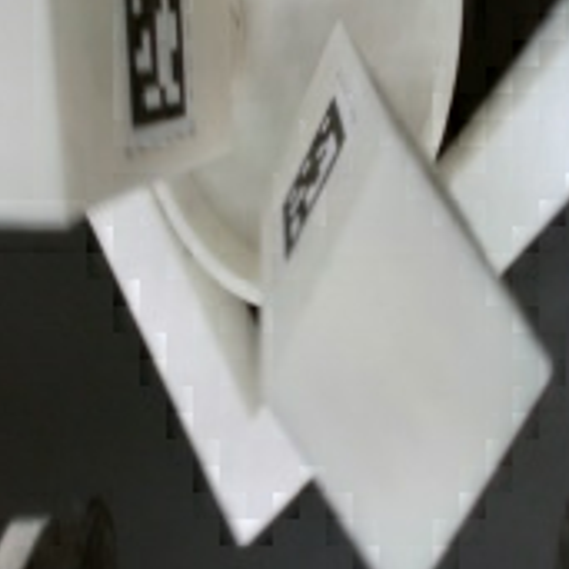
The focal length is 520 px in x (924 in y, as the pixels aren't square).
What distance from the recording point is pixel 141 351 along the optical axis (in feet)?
0.69

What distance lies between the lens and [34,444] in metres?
0.23

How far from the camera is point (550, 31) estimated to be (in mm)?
150

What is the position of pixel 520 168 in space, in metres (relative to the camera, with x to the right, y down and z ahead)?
(0.065, -0.018, 0.143)

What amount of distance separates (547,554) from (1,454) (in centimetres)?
22.4

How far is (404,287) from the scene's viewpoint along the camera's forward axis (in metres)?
0.09

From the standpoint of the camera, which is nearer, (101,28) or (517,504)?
(101,28)

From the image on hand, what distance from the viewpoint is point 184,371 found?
17.6 centimetres

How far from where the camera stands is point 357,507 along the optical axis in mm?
92

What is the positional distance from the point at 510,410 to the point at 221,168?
0.12 meters

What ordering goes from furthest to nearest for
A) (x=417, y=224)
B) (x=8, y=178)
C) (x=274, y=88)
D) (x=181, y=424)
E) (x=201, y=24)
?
1. (x=181, y=424)
2. (x=274, y=88)
3. (x=201, y=24)
4. (x=8, y=178)
5. (x=417, y=224)

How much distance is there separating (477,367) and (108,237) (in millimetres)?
126

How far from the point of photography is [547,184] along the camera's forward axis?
0.14m

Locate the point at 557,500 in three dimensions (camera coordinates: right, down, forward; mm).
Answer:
(98, 44, 187)

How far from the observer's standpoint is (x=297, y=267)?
10.1 centimetres

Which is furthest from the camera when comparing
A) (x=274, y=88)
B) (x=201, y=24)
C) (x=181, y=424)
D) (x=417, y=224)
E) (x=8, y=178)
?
(x=181, y=424)

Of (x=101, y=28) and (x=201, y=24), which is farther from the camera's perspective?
(x=201, y=24)

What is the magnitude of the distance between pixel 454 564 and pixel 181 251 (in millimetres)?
121

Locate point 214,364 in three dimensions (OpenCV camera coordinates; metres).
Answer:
(-0.023, 0.015, 0.174)

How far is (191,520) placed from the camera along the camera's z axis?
22.0cm

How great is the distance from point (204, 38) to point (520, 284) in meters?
0.11

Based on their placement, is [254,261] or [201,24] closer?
[201,24]
